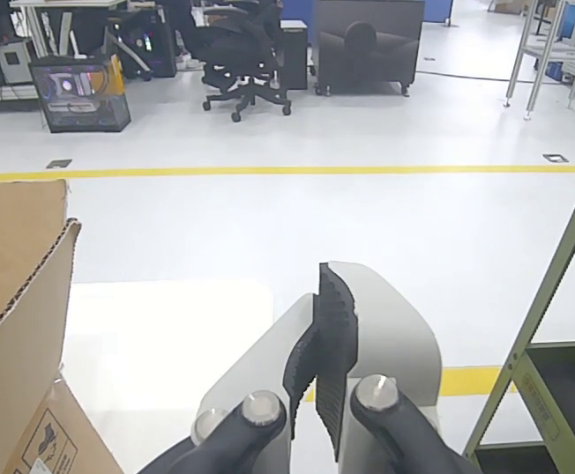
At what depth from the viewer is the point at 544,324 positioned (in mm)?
1337

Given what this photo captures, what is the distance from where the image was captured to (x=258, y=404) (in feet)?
0.276

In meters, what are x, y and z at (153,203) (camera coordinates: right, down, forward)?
(-0.652, -0.144, 2.091)

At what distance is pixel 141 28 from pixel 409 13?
2.084 m

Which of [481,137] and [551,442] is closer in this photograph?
[551,442]

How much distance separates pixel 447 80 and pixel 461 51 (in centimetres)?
87.8

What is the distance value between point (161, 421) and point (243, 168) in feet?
6.794

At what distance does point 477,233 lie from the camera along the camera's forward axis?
1.828 meters

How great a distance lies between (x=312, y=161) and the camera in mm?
2447

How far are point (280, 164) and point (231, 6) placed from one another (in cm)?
106.3

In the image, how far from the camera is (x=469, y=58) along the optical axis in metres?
4.130

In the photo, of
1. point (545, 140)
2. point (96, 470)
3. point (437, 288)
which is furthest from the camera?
point (545, 140)

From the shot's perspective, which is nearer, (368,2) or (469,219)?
(469,219)

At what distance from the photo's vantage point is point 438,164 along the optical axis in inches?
94.23

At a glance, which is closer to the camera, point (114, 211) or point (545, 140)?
point (114, 211)

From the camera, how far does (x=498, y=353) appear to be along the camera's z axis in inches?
48.81

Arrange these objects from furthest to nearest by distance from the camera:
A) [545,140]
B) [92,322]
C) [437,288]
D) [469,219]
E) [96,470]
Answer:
[545,140] → [469,219] → [437,288] → [92,322] → [96,470]

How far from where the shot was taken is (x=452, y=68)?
3.896m

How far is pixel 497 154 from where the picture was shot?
2.498 m

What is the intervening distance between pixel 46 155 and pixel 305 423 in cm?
235.0

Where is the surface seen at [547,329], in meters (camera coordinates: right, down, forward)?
(0.862, 0.308, 1.318)

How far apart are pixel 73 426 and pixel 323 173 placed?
2128 mm

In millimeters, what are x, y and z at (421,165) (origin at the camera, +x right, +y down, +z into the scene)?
(720, -394, 2380)
